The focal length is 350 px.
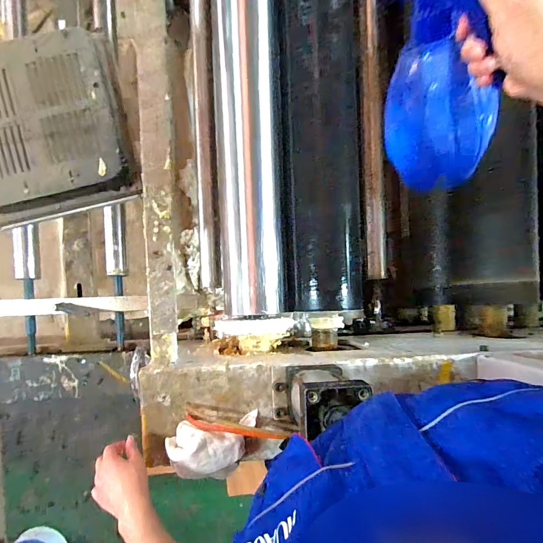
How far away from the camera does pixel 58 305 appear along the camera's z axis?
0.865 m

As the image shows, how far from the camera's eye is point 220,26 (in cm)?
85.8

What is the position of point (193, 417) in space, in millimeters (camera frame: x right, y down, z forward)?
(-142, 264, 590)

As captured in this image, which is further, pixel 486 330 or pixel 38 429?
pixel 38 429

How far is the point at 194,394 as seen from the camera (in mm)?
606

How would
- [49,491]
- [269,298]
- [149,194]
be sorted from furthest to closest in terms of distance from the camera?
1. [49,491]
2. [269,298]
3. [149,194]

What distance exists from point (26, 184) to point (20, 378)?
1.892ft

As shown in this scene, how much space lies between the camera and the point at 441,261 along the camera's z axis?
108.8cm

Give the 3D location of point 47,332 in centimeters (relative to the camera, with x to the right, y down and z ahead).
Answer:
(-100.7, 27.6, 146.4)

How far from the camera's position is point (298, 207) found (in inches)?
34.29

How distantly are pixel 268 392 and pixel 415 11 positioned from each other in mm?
561

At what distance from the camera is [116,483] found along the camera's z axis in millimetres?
449

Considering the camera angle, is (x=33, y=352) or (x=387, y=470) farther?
(x=33, y=352)

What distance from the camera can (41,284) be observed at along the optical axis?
5.021ft

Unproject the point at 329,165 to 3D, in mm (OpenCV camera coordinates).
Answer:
(133, -244, 861)

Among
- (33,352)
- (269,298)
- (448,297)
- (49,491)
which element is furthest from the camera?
(49,491)

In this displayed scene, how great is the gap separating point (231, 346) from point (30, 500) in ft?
5.206

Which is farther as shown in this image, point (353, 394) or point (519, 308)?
point (519, 308)

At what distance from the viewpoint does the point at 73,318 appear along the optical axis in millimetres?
977

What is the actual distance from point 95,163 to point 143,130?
0.335 ft

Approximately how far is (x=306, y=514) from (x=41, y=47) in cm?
79.0

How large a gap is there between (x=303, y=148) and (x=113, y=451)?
76.2 centimetres

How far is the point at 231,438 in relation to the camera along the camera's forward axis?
1.806 feet
